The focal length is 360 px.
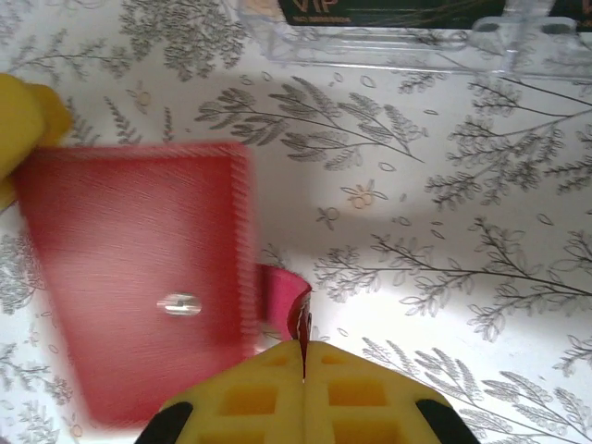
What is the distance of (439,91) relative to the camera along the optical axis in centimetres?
14.2

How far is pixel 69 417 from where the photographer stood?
0.221m

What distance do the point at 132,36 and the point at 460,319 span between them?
0.702ft

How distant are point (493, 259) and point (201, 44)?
0.166 metres

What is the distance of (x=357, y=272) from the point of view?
15.6 cm

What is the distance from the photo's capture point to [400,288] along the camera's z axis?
0.150m

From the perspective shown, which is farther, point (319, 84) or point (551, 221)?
point (319, 84)

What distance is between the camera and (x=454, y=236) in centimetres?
14.2

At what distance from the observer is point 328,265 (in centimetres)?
16.1

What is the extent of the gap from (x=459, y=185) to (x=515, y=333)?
0.060 meters

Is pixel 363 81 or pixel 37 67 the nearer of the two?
pixel 363 81

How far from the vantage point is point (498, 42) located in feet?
0.440

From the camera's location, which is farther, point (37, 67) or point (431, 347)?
point (37, 67)

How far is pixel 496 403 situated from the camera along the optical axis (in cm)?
13.9

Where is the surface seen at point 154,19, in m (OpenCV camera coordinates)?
(-0.076, -0.106, 0.189)

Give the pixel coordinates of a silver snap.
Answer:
(178,303)

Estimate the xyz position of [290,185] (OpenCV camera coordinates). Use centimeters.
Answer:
(-0.4, -1.7, 16.6)

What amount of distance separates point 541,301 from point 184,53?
19.5cm
